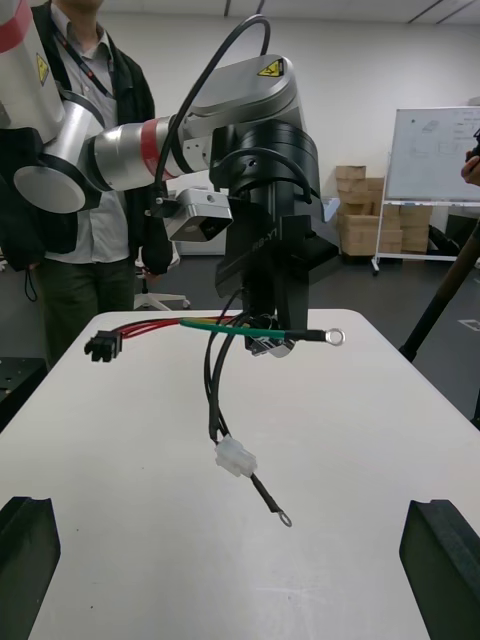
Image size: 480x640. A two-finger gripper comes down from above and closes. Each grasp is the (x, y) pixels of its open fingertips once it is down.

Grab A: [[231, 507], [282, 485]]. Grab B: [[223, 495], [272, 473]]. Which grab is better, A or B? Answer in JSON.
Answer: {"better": "A", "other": "misses"}

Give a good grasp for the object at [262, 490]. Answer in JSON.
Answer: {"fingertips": [[236, 500], [287, 483]]}

